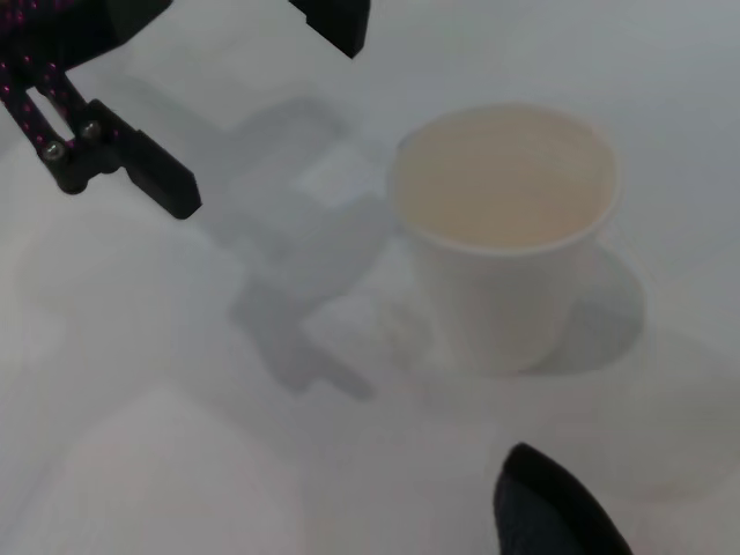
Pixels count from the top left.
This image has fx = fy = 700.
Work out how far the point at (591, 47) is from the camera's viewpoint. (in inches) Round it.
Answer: 16 in
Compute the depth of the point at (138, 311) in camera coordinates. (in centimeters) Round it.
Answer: 32 cm
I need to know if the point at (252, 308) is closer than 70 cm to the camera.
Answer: yes
